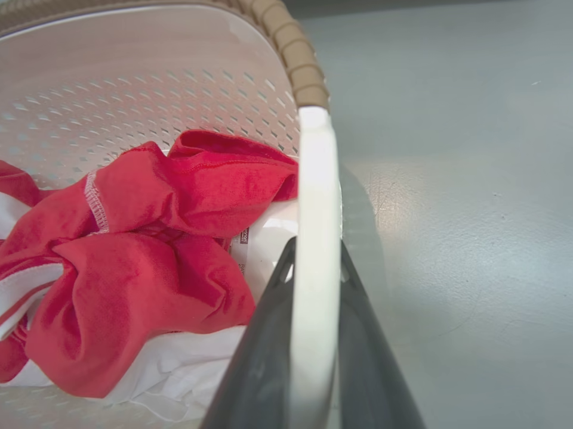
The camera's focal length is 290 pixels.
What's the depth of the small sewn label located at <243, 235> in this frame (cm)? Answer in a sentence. In this image, the depth of the small sewn label located at <243, 235> is roughly 21.4 centimeters.
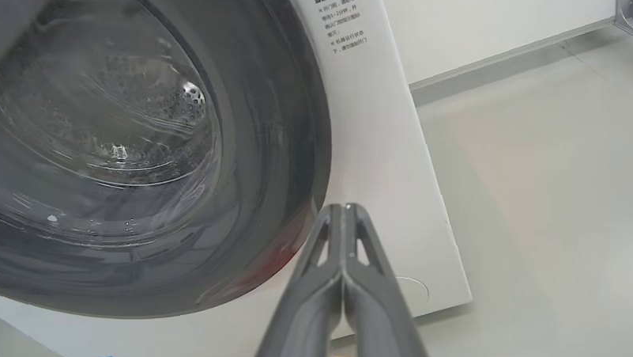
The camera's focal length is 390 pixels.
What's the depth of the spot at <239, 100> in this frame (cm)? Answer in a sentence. In this image, the depth of the spot at <239, 100> is roughly 34.3 centimeters.
